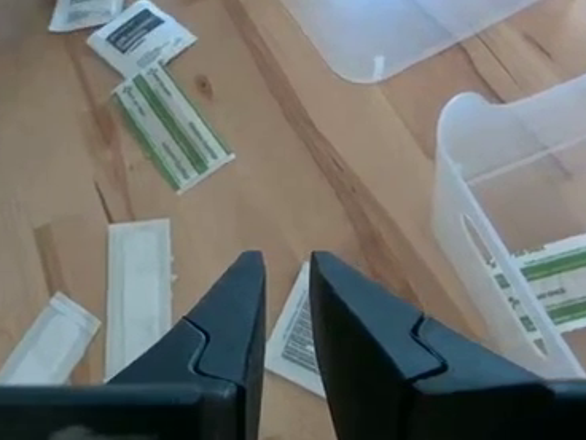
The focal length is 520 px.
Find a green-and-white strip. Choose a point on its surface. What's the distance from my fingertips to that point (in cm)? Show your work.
Where the fingertips would meet: pixel (296, 279), depth ≈ 10.9 cm
Green-and-white strip: pixel (188, 152), depth ≈ 30.6 cm
Ahead = object depth - fingertip depth = 30.6 - 10.9 = 19.7 cm
Right of the fingertips ≈ -4.5 cm
Down from the fingertips ≈ -4.1 cm
Total distance = √(ahead² + right² + down²) = √(19.7² + (-4.5)² + (-4.1)²) = 20.6 cm
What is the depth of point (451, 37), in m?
0.30
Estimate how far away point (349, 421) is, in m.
0.08
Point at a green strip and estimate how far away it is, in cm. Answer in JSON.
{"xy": [145, 90], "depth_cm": 33.0}
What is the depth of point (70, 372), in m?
0.26
